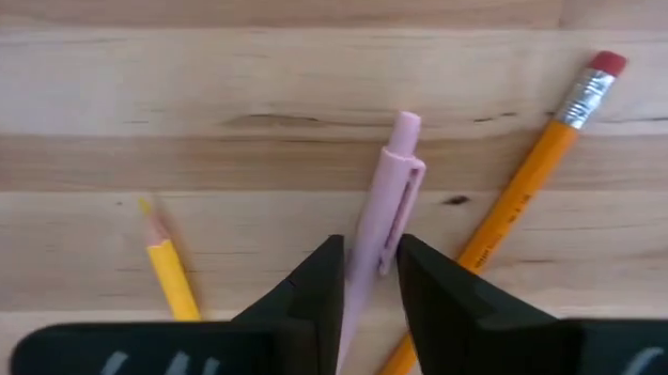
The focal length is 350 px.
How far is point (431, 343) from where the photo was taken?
0.256ft

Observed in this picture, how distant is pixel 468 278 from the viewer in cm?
7.5

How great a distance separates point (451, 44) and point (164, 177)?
0.09m

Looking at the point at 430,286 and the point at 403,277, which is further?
the point at 403,277

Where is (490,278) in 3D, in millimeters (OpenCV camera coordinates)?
(54, 32, 119)

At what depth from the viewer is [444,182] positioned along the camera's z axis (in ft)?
0.34

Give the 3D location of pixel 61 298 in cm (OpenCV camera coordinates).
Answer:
(-9.1, 3.7, 11.7)

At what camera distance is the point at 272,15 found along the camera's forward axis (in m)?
0.09

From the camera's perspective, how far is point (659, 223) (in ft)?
0.37

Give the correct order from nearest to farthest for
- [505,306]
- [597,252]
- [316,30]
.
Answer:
[505,306], [316,30], [597,252]

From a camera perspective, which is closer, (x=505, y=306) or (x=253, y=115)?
(x=505, y=306)

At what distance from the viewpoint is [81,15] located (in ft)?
0.28

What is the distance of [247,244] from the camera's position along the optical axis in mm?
111

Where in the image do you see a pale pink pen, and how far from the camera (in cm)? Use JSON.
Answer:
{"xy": [382, 200], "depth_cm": 10.2}

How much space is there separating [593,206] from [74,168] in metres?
0.16

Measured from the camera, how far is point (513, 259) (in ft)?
0.38

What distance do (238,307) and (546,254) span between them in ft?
0.35

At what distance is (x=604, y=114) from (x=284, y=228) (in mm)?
101
